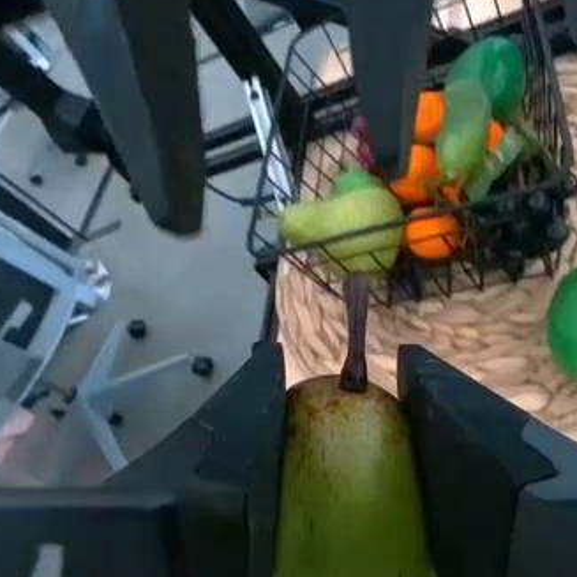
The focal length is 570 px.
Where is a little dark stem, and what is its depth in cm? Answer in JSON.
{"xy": [355, 371], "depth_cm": 10.2}
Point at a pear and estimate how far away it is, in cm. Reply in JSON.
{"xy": [362, 209], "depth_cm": 41.1}
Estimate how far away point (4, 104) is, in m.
2.96
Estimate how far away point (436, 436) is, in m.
0.08
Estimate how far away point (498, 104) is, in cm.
48.8
